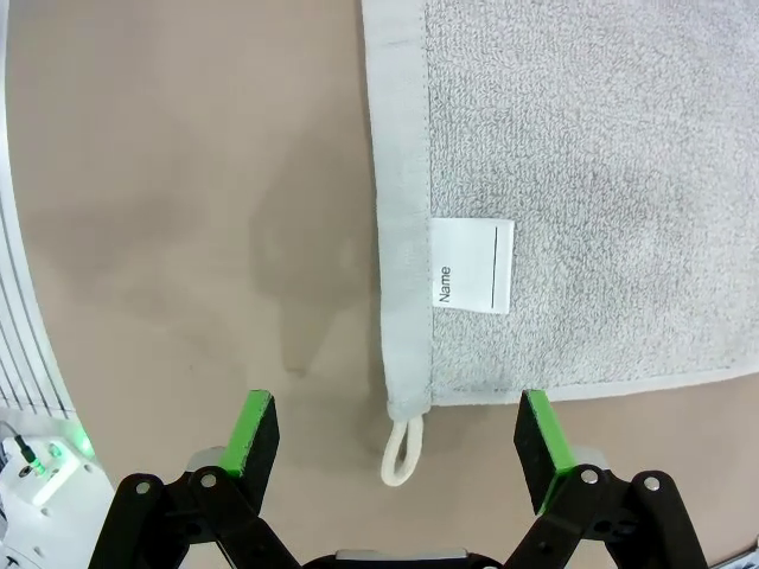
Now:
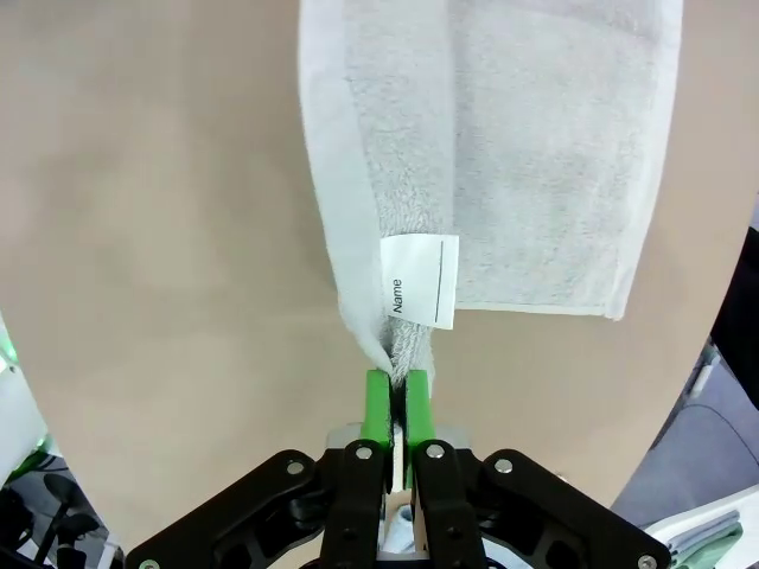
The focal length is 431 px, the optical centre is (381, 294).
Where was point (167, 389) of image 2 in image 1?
[382, 533]
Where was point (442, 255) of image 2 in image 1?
moved
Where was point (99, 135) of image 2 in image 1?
[298, 137]
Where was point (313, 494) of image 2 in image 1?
on the gripper
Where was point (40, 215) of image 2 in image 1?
[161, 284]
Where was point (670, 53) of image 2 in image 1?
out of view
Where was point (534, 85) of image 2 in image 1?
out of view
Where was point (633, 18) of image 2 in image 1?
out of view
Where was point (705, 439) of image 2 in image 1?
out of view
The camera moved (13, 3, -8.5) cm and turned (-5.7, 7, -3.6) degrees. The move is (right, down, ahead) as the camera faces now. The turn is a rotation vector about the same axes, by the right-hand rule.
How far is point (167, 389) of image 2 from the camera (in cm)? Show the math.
Match in image 1: (382, 533)
Lens distortion: too large to triangulate
Depth ≈ 29.2 cm
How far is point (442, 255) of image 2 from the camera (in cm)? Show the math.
Match in image 1: it moved, so can't triangulate
Depth ≈ 15.2 cm
